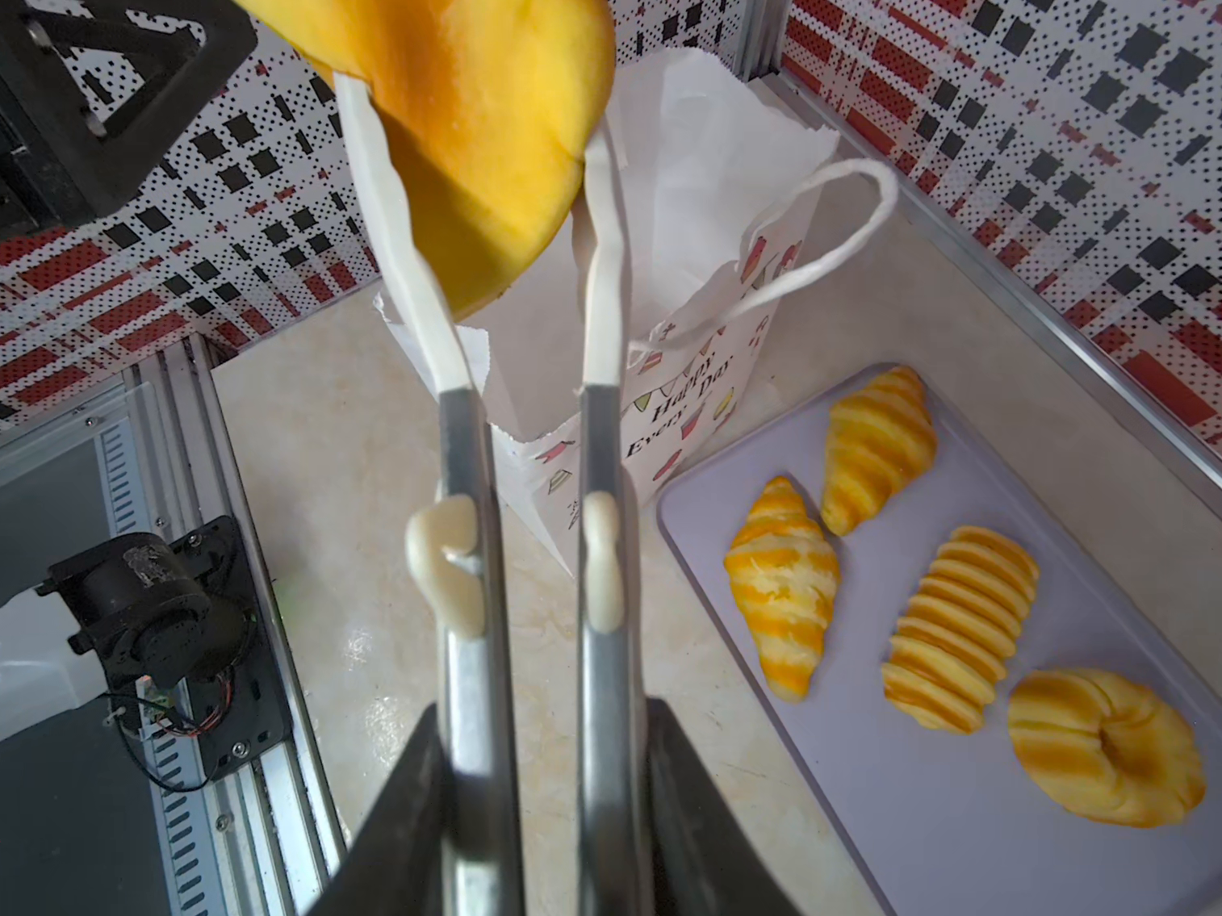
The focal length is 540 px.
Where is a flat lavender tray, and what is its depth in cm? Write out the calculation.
Position in the image: (935, 800)
Endpoints: (806, 774), (1118, 588)
Apparent span = sqrt((1118 - 806)**2 + (774 - 588)**2) = 363 px
Real span ~ 27.1 cm
Depth = focal length * real span / apparent span = 540 * 27.1 / 363 = 40.3 cm
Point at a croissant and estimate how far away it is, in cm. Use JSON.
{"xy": [784, 582], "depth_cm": 39.9}
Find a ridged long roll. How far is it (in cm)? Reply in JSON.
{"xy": [957, 624], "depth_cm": 38.5}
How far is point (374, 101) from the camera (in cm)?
10.6
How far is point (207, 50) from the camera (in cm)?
18.1
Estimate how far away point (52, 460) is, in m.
0.566
